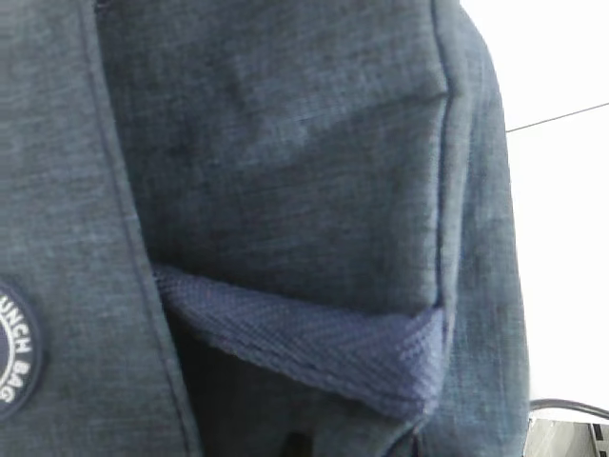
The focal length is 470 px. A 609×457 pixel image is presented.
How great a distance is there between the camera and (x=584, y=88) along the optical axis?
570mm

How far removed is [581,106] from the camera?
1.887ft

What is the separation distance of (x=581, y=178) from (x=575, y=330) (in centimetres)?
20.0

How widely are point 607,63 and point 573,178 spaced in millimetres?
139

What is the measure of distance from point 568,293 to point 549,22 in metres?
0.34

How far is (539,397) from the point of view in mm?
659

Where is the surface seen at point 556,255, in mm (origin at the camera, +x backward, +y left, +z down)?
(-619, -330, 56)

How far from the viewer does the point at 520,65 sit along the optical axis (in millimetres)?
612

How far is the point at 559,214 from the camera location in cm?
61.0

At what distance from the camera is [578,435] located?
104.45 inches

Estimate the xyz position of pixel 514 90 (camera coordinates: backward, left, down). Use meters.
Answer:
(-0.622, -0.277, -0.160)

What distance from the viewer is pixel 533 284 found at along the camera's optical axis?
64.2 centimetres

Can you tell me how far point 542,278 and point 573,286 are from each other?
0.04m

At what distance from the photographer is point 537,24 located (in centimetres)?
59.2

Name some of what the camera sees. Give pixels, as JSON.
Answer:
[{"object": "loop handle", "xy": [314, 347]}]
